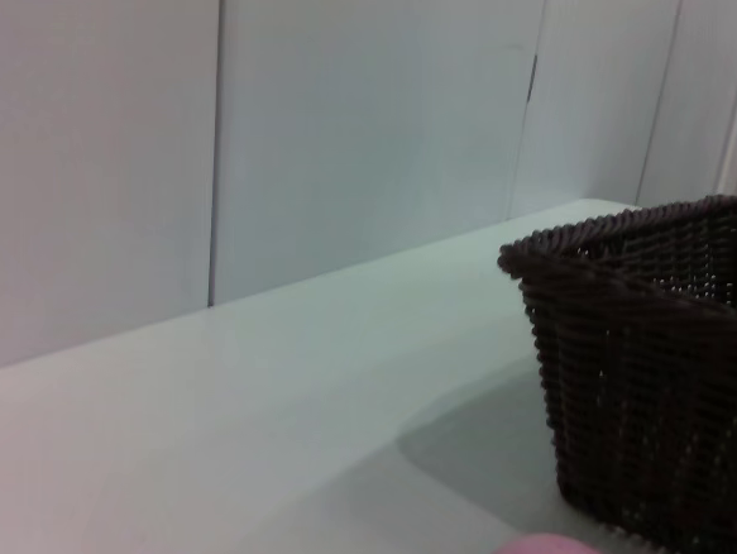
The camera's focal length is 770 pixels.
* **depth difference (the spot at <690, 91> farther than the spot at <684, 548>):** 56.2 centimeters
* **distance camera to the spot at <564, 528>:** 26.1 centimeters
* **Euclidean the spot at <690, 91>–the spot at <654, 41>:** 12.0 centimeters
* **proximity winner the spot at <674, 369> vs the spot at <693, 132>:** The spot at <674, 369>
